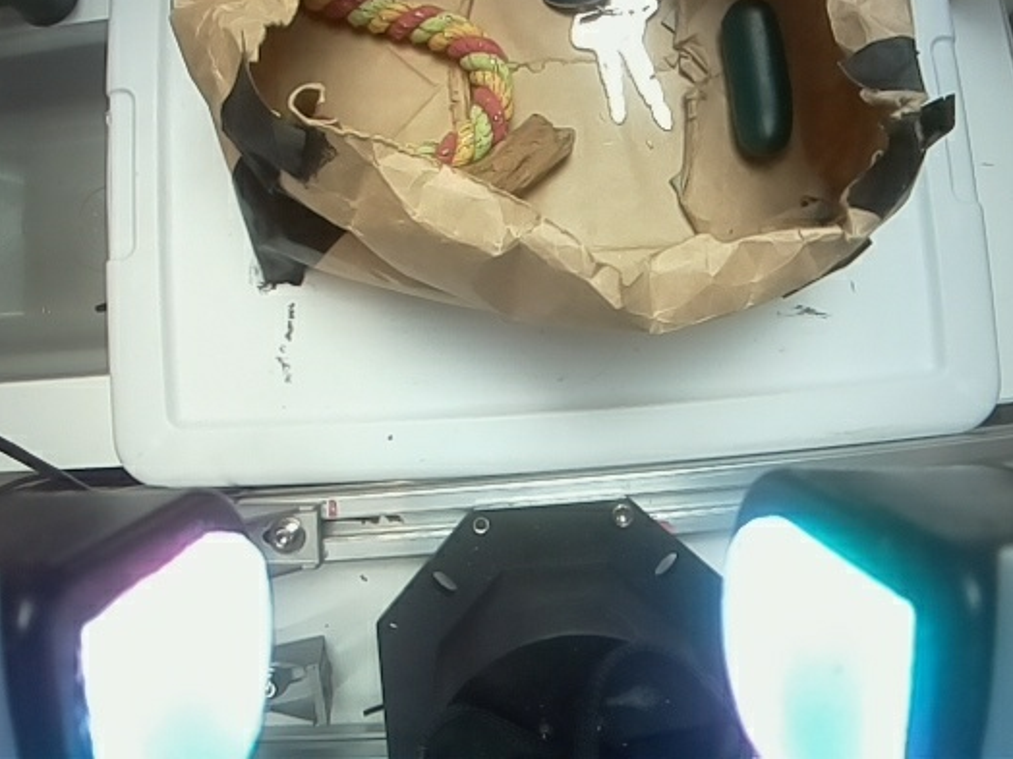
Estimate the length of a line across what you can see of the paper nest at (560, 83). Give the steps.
Physical size ~ 22.8 cm
Opposite edges: (196, 83), (925, 83)
Size in pixels = 925 - 196 = 729 px
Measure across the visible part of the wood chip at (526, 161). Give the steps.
Physical size ~ 2.5 cm
Opposite edges: (507, 136), (542, 180)
Size in pixels = sqrt((542 - 507)**2 + (180 - 136)**2) = 56 px
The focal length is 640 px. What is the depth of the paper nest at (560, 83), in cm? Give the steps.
Depth = focal length * physical size / size in pixels = 640 * 22.8 / 729 = 20.0 cm
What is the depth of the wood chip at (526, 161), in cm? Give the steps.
Depth = focal length * physical size / size in pixels = 640 * 2.5 / 56 = 28.6 cm
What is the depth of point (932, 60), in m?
0.292
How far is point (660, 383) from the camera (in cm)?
28.4
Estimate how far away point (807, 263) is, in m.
0.183
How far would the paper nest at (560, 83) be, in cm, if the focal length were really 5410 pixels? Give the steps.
Depth = focal length * physical size / size in pixels = 5410 * 22.8 / 729 = 169.2 cm
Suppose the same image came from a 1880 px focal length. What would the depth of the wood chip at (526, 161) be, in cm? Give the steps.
Depth = focal length * physical size / size in pixels = 1880 * 2.5 / 56 = 83.9 cm
